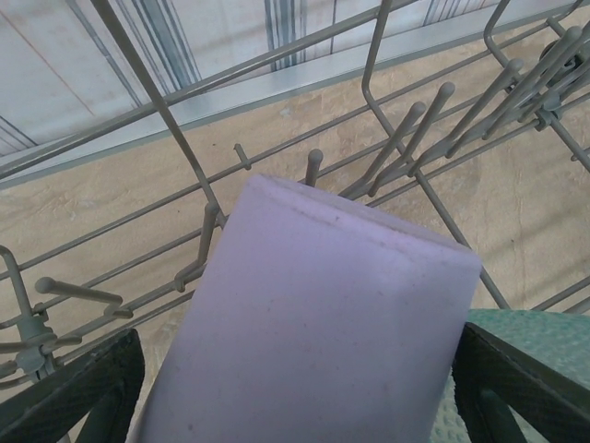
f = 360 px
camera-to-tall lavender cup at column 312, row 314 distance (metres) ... 0.070
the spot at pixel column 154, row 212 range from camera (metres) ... 0.240
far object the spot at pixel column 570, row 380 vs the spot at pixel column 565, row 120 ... spot at pixel column 565, row 120
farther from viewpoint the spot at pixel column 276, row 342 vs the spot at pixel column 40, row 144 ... spot at pixel column 40, row 144
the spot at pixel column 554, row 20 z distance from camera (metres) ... 0.265
